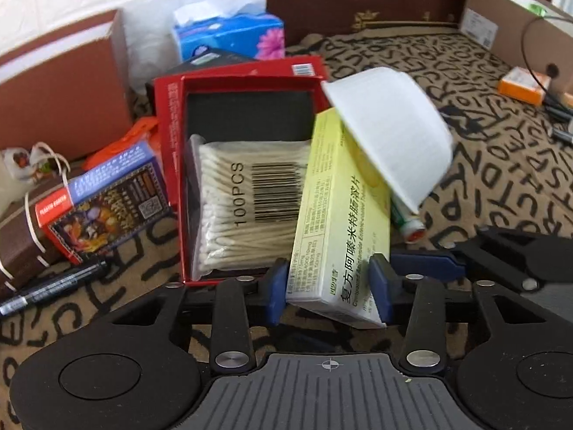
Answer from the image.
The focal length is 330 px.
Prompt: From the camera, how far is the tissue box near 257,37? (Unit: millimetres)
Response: 360

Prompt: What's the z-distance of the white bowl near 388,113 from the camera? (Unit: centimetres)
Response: 18.5

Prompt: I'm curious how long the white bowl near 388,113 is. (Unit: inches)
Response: 3.5

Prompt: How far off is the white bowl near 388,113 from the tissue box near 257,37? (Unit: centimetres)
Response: 25.4

